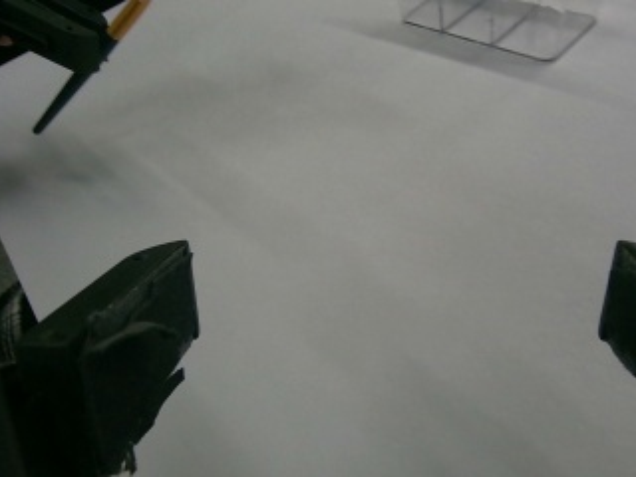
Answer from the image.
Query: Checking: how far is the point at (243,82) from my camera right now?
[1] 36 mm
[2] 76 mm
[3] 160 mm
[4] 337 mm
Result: 4
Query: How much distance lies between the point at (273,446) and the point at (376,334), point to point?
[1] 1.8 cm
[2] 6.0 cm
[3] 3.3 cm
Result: 2
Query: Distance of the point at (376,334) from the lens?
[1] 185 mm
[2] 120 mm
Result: 1
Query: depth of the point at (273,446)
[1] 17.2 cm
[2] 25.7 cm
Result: 1
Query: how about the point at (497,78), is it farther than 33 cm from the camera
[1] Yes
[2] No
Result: 2
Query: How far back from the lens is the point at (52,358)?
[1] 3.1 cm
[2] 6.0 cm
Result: 2
